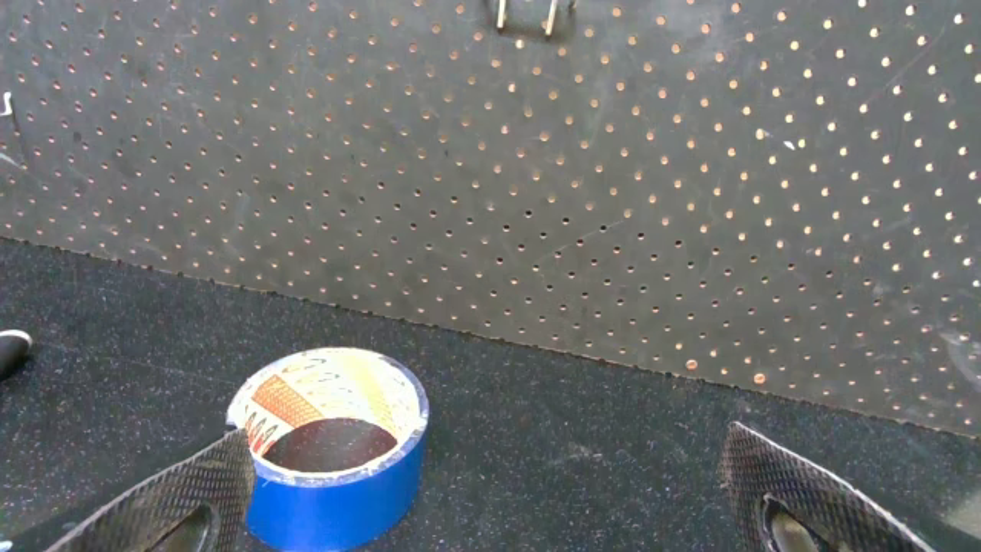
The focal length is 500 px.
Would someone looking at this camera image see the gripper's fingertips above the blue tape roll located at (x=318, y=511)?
yes

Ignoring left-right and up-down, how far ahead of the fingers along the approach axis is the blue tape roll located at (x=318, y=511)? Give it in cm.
about 6.6 centimetres

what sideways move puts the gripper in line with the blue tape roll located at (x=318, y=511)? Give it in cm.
left 7.3 centimetres

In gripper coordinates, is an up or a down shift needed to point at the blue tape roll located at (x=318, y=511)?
down

